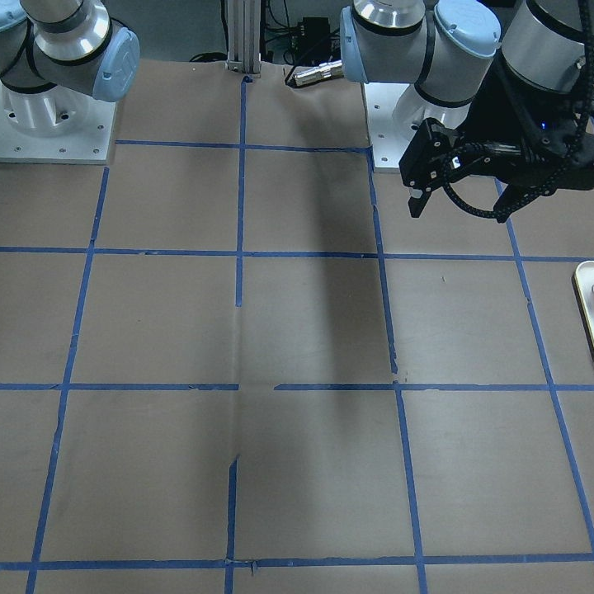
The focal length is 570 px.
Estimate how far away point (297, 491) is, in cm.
78.0
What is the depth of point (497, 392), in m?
0.87
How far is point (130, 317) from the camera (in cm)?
90.3
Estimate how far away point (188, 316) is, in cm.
90.8
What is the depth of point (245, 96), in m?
1.16
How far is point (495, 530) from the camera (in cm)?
76.8
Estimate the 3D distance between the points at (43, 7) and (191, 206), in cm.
36.9
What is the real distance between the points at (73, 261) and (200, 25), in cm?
171.3
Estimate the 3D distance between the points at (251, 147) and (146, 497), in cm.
65.2
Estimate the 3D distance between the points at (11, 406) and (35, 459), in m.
0.09
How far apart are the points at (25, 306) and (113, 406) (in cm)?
22.8
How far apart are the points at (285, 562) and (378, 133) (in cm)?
77.3
